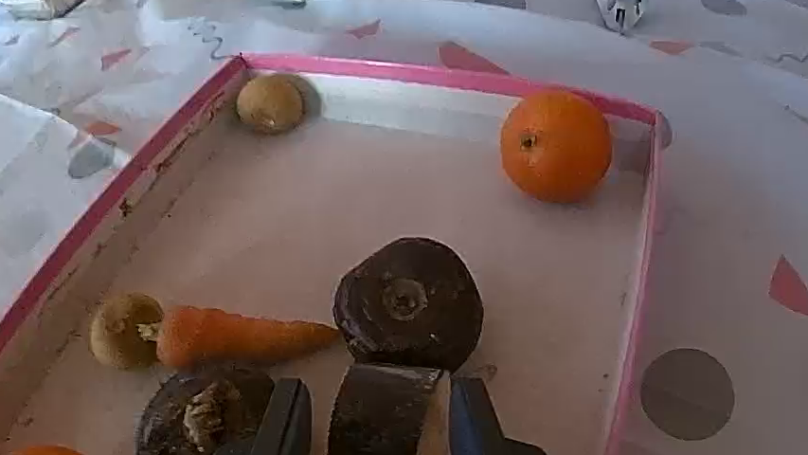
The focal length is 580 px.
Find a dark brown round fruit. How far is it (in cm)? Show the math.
Position in the image: (409, 306)
Opposite edges: (336, 294), (482, 308)
Size in pixels = sqrt((482 - 336)**2 + (308 - 294)**2) = 147 px
Physical size ~ 4.2 cm
Distance from the camera = focal length * physical size / size in pixels = 580 * 4.2 / 147 = 16.6 cm
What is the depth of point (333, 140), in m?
0.246
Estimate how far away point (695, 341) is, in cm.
16.3
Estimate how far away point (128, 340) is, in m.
0.168
